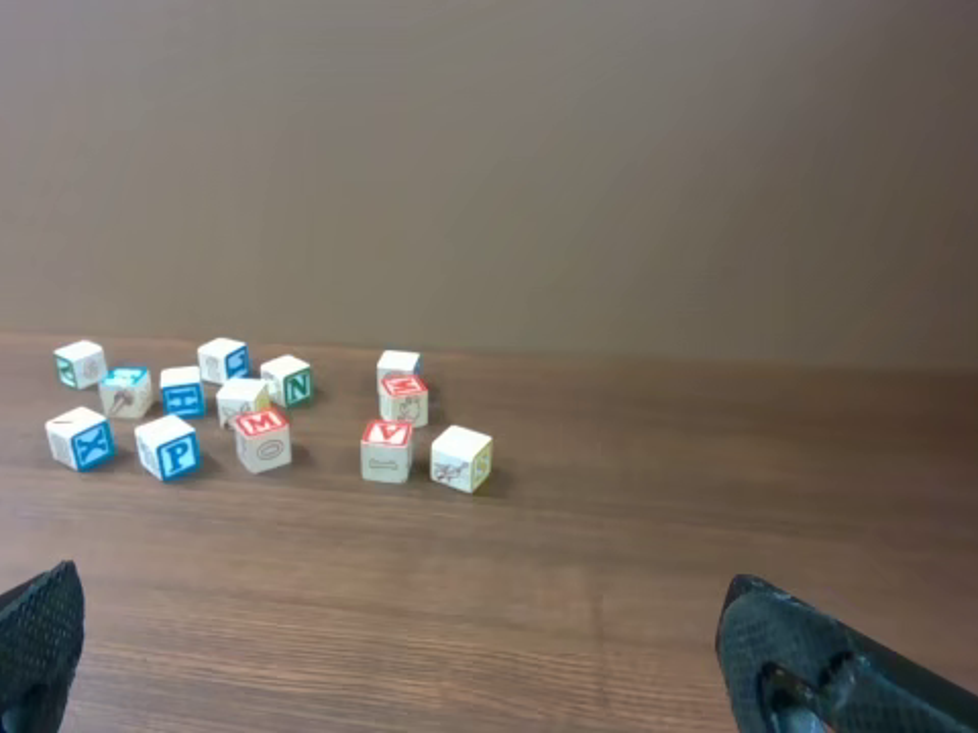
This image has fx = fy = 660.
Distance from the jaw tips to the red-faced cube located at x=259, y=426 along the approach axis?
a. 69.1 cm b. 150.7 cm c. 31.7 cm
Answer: c. 31.7 cm
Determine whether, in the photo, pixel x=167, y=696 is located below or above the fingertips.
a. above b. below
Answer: b. below
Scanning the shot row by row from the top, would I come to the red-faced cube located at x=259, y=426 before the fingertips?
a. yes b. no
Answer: a. yes
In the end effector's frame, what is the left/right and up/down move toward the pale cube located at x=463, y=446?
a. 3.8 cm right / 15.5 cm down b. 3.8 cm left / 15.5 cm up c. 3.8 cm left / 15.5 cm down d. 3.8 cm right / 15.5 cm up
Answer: a. 3.8 cm right / 15.5 cm down
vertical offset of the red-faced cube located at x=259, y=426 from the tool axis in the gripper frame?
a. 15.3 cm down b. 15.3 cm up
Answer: a. 15.3 cm down
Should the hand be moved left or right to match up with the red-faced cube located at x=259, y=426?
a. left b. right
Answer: a. left
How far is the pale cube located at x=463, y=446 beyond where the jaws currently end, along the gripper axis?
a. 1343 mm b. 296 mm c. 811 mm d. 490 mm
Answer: b. 296 mm
